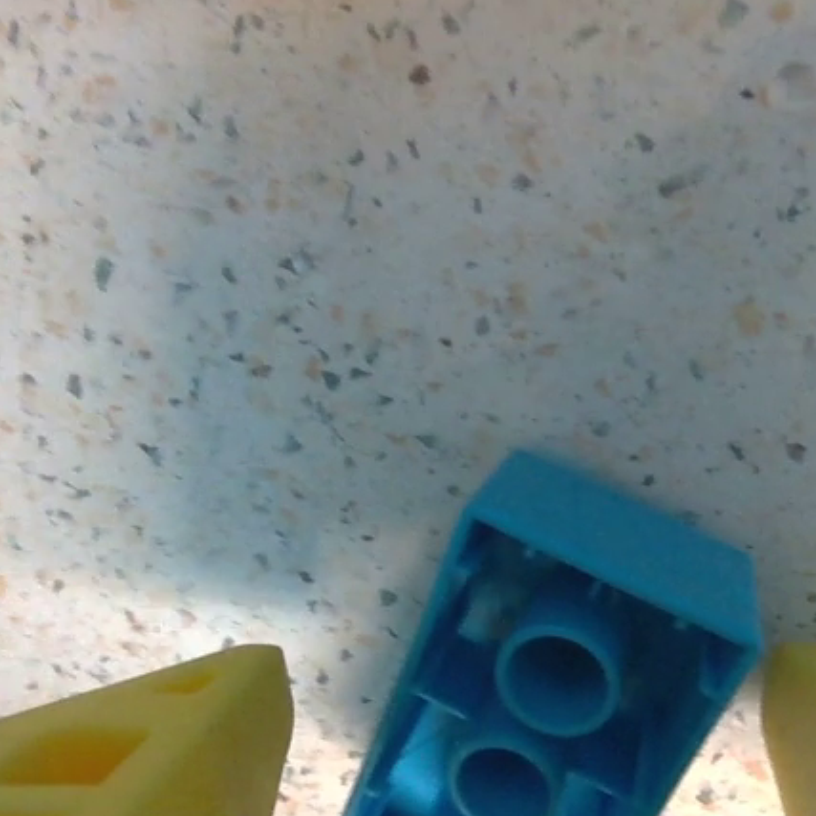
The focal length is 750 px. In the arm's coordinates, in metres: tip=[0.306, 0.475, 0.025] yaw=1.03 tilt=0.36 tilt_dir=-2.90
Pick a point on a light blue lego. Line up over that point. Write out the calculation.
Light blue lego: pixel (585, 641)
Spot straight below the gripper: (526, 683)
Error right in the picture ~ 0.010 m
Error up in the picture ~ 0.014 m
Picture right, in the arm's axes = (cos(yaw), sin(yaw)) = (cos(1.03), sin(1.03)) = (0.515, 0.857)
Picture up, in the arm's axes = (-sin(yaw), cos(yaw)) = (-0.857, 0.515)
Move = error right * picture right + error up * picture up = 0.010 * (0.515, 0.857) + 0.014 * (-0.857, 0.515) = (-0.007, 0.016) m
New position = tip + move = (0.306, 0.475) + (-0.007, 0.016) = (0.299, 0.491) m
Distance to move = sqrt((-0.007)**2 + 0.016**2) = 0.017 m
Lined up to begin with (within 0.02 m)? 0.017 < 0.02, so yes
